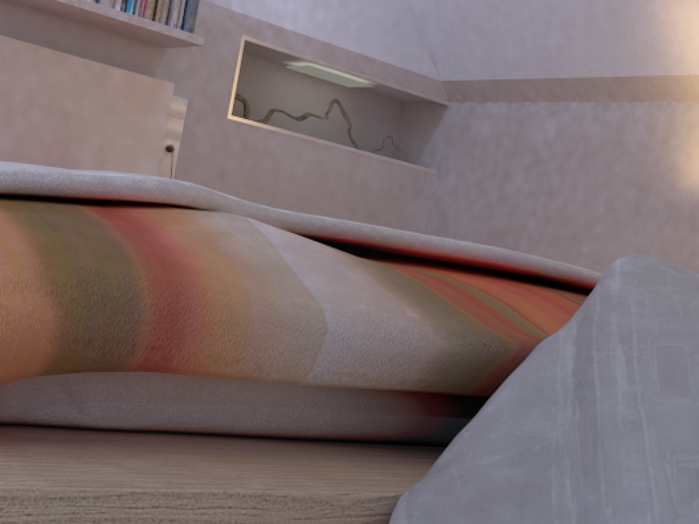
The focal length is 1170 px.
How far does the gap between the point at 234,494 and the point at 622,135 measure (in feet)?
12.0

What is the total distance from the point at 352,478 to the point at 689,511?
190 mm

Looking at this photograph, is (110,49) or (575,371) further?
(110,49)

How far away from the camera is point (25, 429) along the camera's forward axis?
2.17ft

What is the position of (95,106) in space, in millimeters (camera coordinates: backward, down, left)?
(-3690, -486, 791)

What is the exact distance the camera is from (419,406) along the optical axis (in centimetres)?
83

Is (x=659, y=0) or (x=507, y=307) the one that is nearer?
(x=507, y=307)

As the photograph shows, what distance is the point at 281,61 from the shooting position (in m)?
4.51

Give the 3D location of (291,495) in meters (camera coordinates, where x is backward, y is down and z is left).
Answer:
(-0.61, 0.12, 0.03)

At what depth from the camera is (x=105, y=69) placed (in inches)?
146

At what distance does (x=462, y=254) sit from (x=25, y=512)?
0.55 metres

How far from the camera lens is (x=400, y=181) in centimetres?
464

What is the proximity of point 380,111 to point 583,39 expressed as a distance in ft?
3.72

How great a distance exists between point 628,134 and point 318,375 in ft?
11.5

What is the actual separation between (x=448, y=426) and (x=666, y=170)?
10.6ft

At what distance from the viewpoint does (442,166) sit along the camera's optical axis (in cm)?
474

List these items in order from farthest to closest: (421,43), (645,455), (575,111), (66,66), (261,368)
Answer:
(421,43) > (575,111) > (66,66) > (261,368) > (645,455)

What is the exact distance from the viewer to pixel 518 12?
4.17m

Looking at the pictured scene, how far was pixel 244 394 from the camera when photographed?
29.2 inches

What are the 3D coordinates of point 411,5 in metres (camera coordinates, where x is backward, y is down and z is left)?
(-4.57, -1.00, -0.24)

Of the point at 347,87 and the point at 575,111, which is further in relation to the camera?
the point at 347,87

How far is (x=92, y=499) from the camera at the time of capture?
538mm

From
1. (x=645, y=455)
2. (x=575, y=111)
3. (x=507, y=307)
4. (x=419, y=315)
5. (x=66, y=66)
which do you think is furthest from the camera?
(x=575, y=111)
